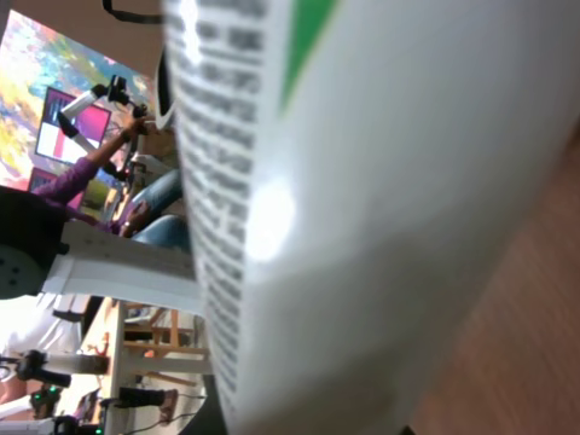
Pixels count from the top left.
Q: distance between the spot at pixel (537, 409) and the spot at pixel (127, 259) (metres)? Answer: Estimated: 0.404 metres.
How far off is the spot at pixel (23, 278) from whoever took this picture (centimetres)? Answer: Maybe 34.8 centimetres.
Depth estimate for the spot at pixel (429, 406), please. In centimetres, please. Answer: Close to 40.8 centimetres.
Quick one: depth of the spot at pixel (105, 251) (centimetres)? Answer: It's about 39.5 centimetres away.
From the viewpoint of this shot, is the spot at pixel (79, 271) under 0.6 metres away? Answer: yes
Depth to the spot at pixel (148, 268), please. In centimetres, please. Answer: I'd say 41.6 centimetres.
